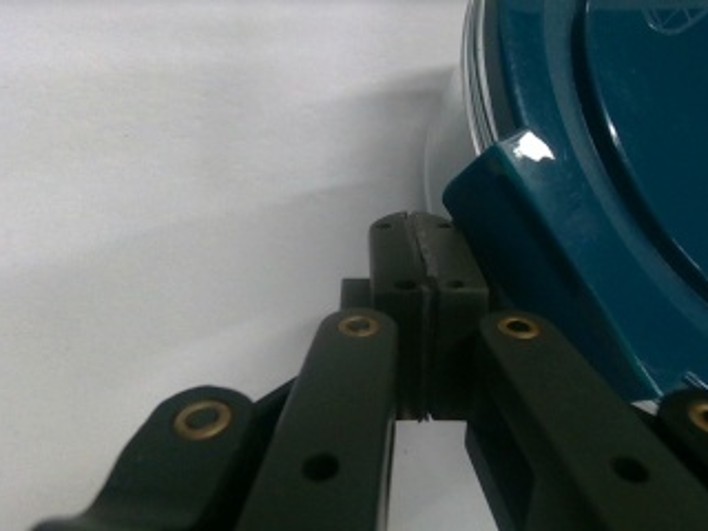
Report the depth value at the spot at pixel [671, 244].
8.5 centimetres
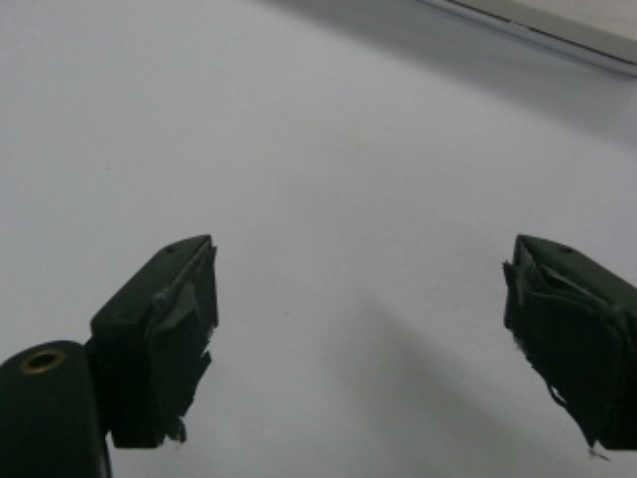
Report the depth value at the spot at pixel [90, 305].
15.8 centimetres
